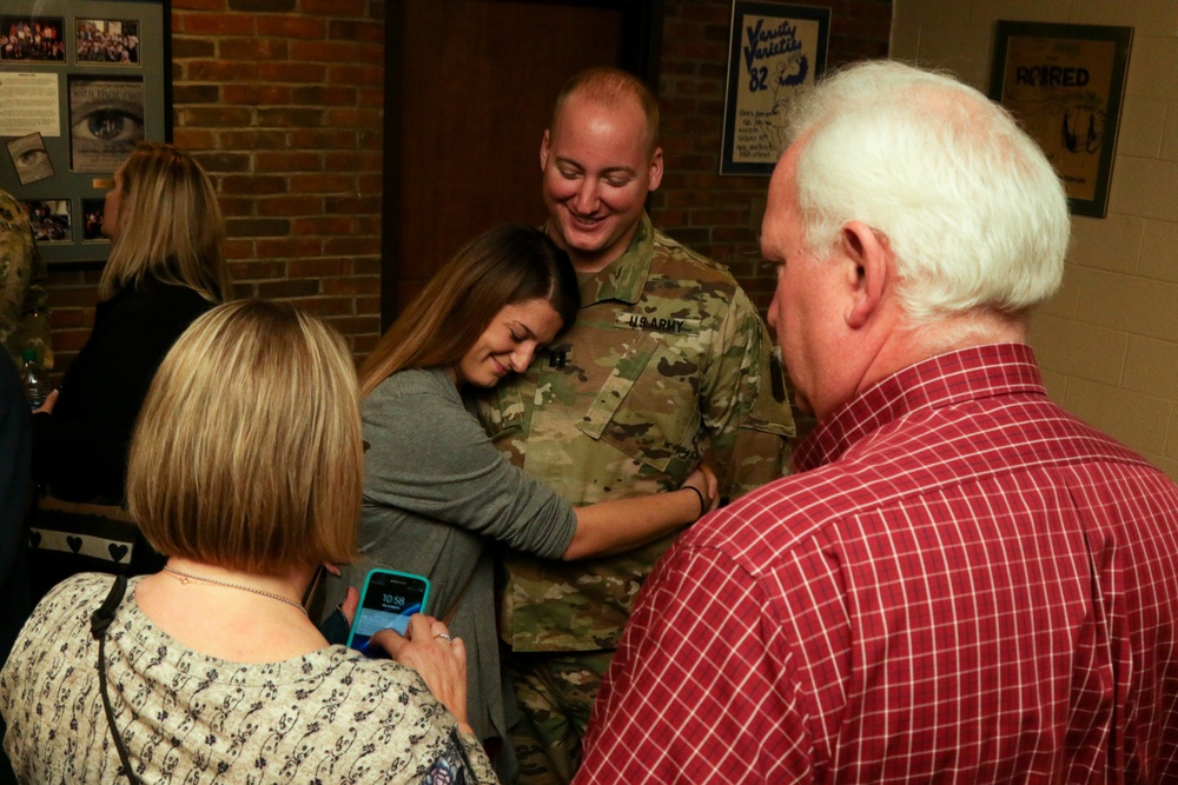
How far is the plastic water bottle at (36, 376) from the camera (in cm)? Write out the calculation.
Edge pixels: (25, 349), (42, 406)
Actual span: about 17.6 cm
Span in pixels = sqrt((42 - 25)^2 + (406 - 349)^2) = 59 px
Focal length: about 1170 px
Depth = focal length * actual span / span in pixels = 1170 * 17.6 / 59 = 349.0 cm
